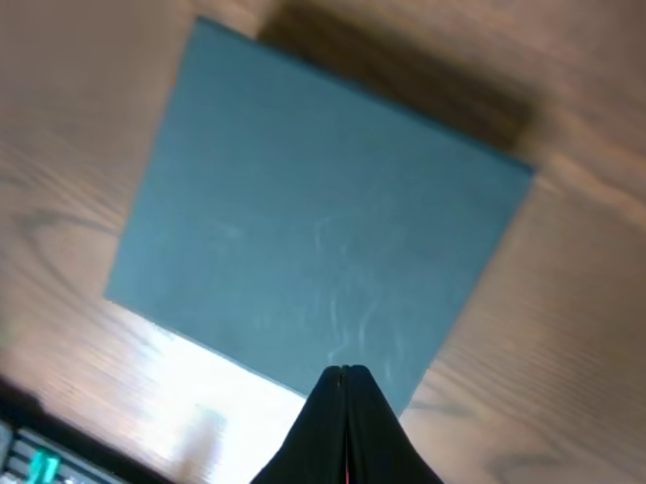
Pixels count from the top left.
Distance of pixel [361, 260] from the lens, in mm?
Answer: 248
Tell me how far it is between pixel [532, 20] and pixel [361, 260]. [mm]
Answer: 196
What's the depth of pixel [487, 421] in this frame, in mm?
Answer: 342
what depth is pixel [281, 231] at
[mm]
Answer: 253
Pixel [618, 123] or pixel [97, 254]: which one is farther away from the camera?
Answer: pixel [97, 254]
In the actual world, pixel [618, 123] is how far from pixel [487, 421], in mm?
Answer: 241
